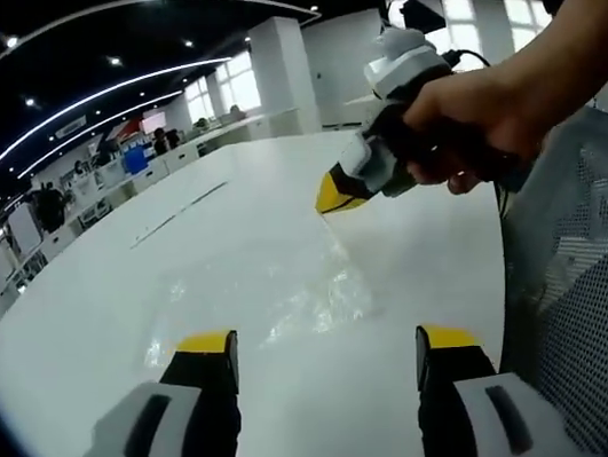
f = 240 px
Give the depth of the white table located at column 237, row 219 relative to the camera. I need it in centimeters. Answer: 39.1 centimeters.
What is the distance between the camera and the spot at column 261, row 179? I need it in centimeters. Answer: 54.0 centimeters.
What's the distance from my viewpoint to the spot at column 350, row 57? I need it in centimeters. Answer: 343.9 centimeters.
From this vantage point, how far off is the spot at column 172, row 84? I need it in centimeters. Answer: 464.2 centimeters.
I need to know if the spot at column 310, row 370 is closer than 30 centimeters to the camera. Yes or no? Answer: Yes.
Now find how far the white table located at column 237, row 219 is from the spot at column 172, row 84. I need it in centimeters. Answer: 644.6 centimeters.
